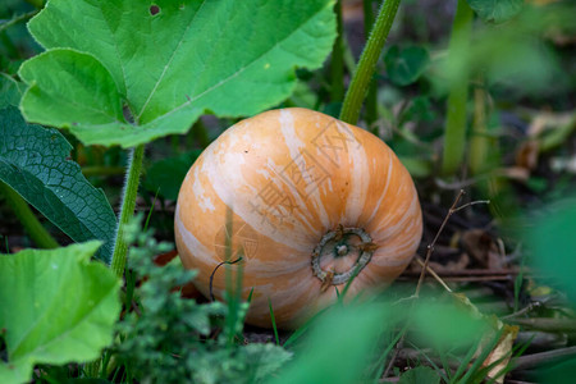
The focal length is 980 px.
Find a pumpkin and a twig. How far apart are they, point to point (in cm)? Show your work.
Pumpkin: pixel (297, 213), depth ≈ 94.7 cm
Twig: pixel (434, 241), depth ≈ 95.1 cm
Gap in the image plane ≈ 13.5 cm
Depth gap = 95.1 - 94.7 = 0.4 cm
Distance = √(gap in the image plane² + depth gap²) = √(13.5² + 0.4²) = 13.5 cm
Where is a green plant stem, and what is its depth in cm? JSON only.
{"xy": [127, 209], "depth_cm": 91.8}
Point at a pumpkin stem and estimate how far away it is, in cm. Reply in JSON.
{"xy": [342, 252], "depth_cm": 99.5}
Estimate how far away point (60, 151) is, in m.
0.97
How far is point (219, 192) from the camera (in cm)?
94.7
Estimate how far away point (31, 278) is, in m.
0.82
